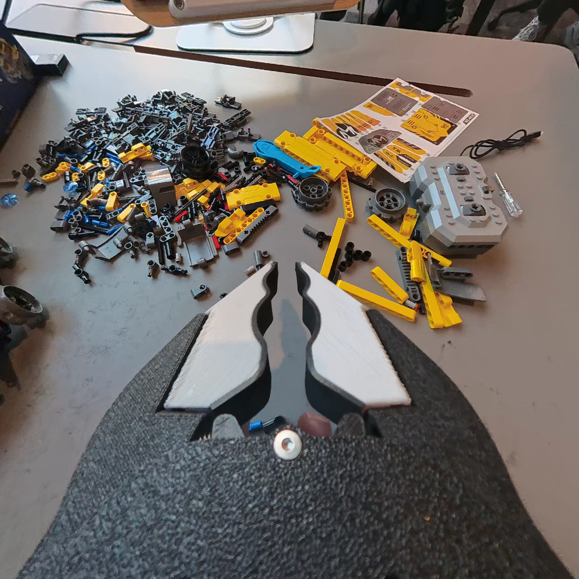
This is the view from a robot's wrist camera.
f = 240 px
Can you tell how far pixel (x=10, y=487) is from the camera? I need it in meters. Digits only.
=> 0.167
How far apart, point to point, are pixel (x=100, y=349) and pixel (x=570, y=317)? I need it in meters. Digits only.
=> 0.401
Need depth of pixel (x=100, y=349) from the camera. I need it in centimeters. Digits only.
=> 20.4
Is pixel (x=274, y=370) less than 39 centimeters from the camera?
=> yes
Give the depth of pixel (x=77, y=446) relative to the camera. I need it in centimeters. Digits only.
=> 17.6
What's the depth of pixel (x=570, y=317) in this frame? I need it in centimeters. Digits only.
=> 20.9
